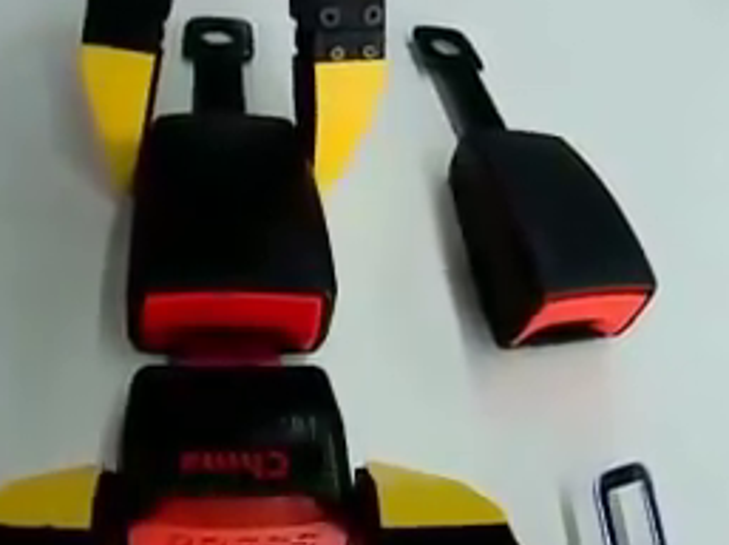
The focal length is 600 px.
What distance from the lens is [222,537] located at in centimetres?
11.0

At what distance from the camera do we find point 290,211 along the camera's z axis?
154 mm

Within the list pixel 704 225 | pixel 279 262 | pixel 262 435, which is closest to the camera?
pixel 262 435

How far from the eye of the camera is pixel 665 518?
0.539 feet

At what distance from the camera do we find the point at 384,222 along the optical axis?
199mm

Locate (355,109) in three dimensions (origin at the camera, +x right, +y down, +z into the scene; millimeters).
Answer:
(-2, -47, 171)

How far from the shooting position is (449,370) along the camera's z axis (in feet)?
0.571

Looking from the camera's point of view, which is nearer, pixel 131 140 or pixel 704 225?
pixel 131 140

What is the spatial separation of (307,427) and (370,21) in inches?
4.28

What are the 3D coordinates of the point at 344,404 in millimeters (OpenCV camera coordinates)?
(-4, 35, 159)

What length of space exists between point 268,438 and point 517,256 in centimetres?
8.9

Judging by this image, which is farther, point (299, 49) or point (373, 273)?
point (373, 273)

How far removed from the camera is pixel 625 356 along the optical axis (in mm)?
195

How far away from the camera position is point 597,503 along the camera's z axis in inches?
6.19

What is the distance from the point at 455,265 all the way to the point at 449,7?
17.0cm

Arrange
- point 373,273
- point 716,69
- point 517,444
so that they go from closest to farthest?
1. point 517,444
2. point 373,273
3. point 716,69

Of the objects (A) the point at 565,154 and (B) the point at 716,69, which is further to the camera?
(B) the point at 716,69

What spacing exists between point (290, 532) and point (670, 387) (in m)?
0.147

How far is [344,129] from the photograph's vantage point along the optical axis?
6.83 inches

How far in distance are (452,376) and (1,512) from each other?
12.5 cm

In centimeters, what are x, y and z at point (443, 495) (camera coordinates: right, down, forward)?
(1.6, 3.9, 10.2)

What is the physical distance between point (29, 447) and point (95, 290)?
1.94 inches

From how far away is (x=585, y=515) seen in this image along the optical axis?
159mm
